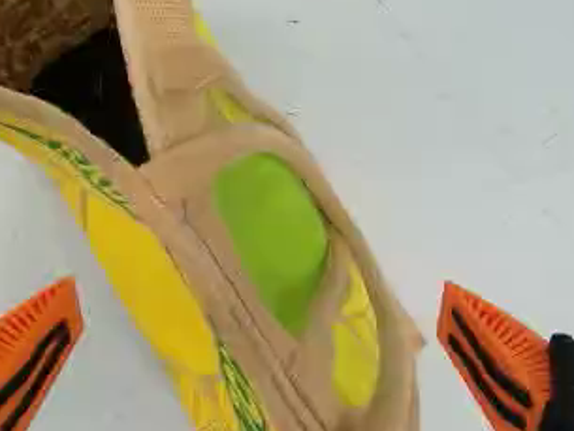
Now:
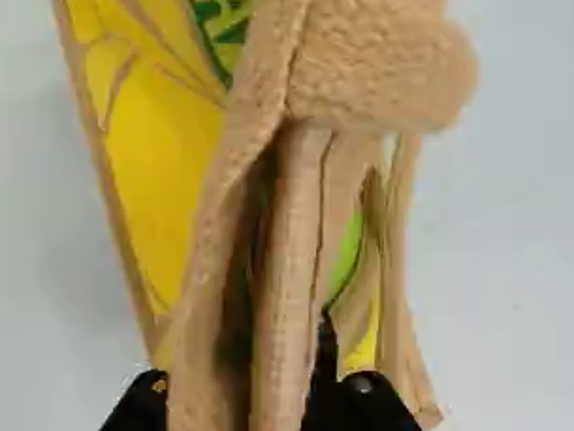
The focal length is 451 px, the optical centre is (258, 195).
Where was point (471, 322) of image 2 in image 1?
out of view
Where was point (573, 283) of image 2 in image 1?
out of view
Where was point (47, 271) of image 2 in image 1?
hidden
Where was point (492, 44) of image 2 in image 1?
out of view
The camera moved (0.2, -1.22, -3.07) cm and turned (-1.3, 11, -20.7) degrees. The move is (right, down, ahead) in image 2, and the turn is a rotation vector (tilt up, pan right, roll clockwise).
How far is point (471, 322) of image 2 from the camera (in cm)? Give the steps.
Same point in image 1: out of view, so can't triangulate
Estimated depth ≈ 55.9 cm
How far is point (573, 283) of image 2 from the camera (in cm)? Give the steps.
Same point in image 1: out of view, so can't triangulate
Estimated depth ≈ 58.2 cm
